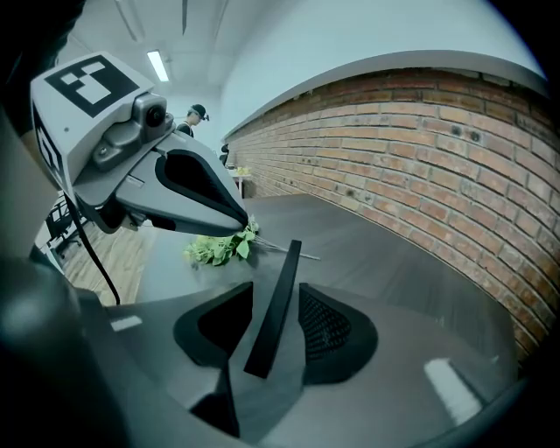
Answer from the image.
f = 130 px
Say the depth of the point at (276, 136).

1109 mm

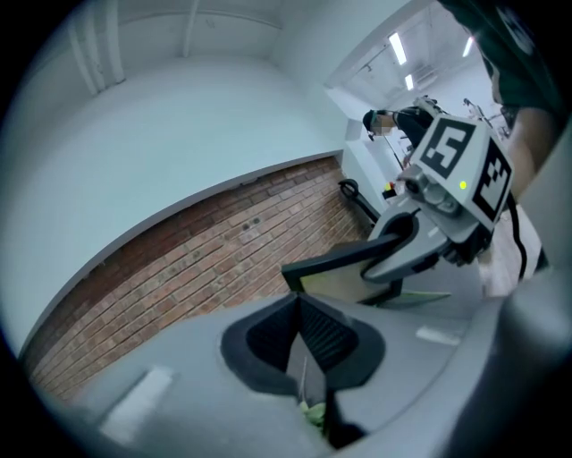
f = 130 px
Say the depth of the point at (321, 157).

1064 mm

